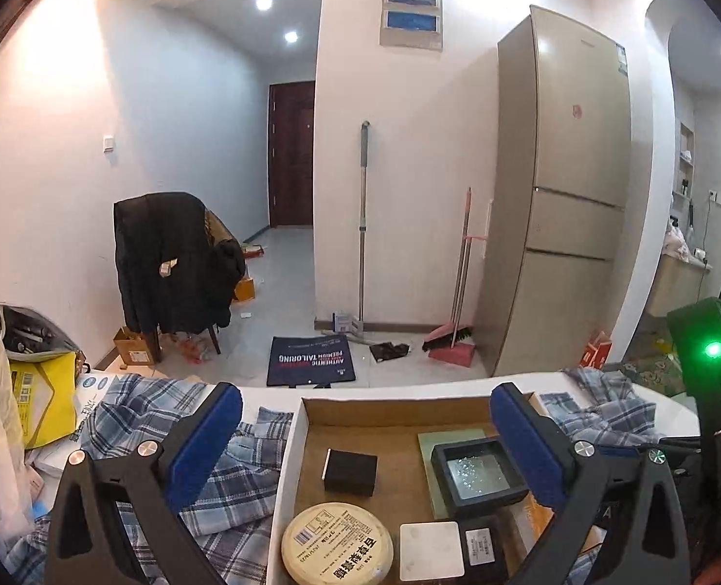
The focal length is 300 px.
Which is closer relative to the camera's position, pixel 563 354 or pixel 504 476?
pixel 504 476

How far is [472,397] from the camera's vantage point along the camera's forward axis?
25.8 centimetres

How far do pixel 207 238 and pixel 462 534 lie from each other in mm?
1329

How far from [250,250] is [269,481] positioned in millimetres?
3024

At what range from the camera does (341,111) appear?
128.7 cm

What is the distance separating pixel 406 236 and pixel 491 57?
3.676ft

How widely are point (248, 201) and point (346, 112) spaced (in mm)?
2469

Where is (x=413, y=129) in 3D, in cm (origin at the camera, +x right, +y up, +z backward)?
(25.7, 80.5, -129.7)

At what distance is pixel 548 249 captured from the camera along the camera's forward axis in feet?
3.337

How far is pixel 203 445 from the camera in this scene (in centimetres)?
7.4

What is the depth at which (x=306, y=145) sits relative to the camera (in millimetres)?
3669

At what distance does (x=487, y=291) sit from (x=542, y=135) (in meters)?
0.847

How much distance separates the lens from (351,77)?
1.207 m

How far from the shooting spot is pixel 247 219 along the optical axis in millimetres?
3387

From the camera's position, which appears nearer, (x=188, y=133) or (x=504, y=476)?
(x=504, y=476)

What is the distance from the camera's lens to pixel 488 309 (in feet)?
4.709

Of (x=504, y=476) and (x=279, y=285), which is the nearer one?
(x=504, y=476)

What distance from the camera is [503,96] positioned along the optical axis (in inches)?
43.66

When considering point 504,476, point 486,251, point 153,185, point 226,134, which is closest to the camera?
point 504,476

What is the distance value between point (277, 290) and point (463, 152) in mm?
1649

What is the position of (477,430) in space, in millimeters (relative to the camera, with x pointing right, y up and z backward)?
(118, -139, -262)

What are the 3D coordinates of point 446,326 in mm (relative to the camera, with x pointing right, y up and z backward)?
(439, -172, -1475)

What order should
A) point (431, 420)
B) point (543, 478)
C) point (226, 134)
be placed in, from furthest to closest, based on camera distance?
point (226, 134)
point (431, 420)
point (543, 478)
